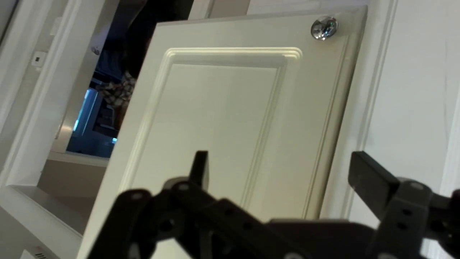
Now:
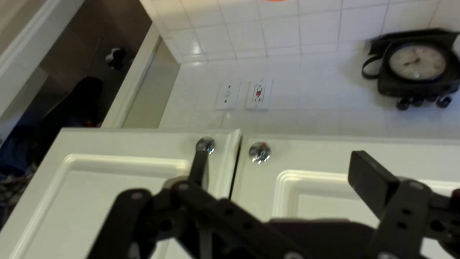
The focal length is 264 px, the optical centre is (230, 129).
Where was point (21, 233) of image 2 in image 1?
[141, 120]
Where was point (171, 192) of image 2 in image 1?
on the gripper
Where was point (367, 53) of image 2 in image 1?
out of view
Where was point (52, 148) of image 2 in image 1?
[153, 43]
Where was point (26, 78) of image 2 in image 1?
out of view
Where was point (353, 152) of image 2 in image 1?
on the gripper
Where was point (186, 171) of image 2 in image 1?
[297, 61]
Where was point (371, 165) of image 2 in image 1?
on the gripper
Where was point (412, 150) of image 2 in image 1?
out of view
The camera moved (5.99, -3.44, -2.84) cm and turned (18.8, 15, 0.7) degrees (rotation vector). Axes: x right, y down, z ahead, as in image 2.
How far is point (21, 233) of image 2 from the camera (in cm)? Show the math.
In image 1: (141, 120)
Lens distortion: small
Corrected for the turn = (141, 120) rotated by (-18.8, -15, -0.7) degrees = (47, 216)
Shift in x = 47 − 21 = 26 px
Pixels from centre = 47 − 230 = -183 px
Depth = (focal length × move right − pixels from centre × move ahead) / shift = (264 × 5.99 − (-183) × (-2.84)) / 26 = (1581.36 − 519.72) / 26 = 1061.64 / 26 = 40.8 cm
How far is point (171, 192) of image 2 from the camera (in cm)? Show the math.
In image 1: it moves with the camera, so can't triangulate
Estimated depth ≈ 11.1 cm
